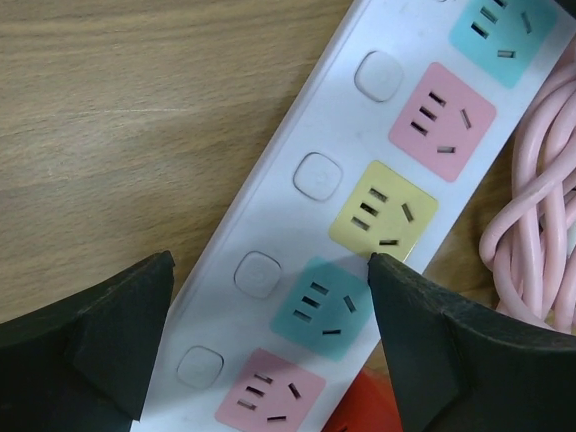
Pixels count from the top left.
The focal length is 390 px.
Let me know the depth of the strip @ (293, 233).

14.2 cm.

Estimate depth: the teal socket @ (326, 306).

15.0 cm.

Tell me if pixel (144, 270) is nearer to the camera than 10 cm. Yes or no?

No.

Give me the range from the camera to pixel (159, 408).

14.5 cm.

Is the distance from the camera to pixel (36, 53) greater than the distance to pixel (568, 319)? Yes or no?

No.

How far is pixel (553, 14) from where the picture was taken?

14.6 cm.

